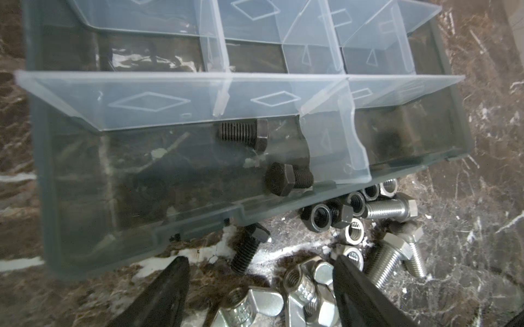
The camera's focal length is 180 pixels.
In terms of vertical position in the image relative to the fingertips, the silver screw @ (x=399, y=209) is further up.
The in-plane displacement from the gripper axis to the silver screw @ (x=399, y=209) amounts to 0.130 metres to the right and 0.024 metres down.
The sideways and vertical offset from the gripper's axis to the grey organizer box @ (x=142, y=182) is 0.074 metres to the left and 0.025 metres up.
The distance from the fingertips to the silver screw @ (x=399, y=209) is 0.149 metres.
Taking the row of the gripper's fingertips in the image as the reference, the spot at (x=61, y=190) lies above it.
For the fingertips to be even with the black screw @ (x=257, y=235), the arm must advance 0.028 metres.
